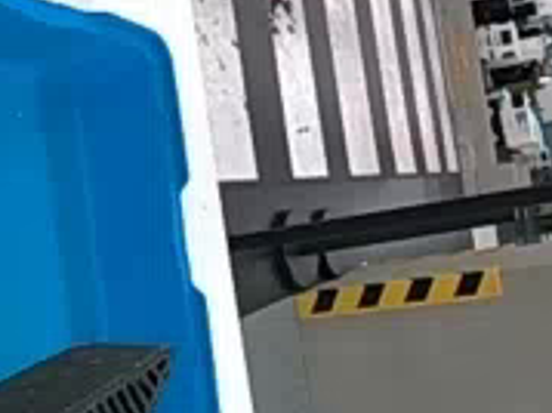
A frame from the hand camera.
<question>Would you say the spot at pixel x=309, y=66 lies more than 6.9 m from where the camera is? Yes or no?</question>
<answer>no</answer>
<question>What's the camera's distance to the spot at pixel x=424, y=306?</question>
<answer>The camera is 2.45 m from the spot at pixel x=424, y=306.</answer>
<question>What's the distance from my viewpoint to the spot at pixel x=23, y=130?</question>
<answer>It's 0.51 m away.</answer>
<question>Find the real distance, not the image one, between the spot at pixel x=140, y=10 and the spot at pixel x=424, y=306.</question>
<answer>About 1.99 m.</answer>
